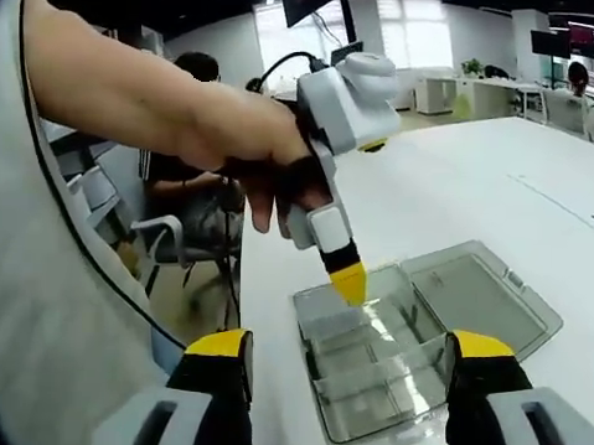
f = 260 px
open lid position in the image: (481,299)
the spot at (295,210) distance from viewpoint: 18.6 cm
